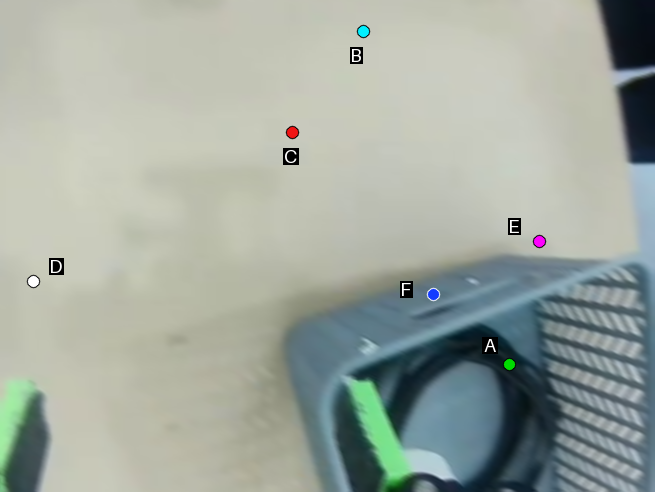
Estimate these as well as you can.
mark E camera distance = 15 inches
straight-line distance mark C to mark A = 9 inches
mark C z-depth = 13 inches
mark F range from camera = 13 inches
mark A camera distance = 15 inches
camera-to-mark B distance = 13 inches
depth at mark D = 12 inches
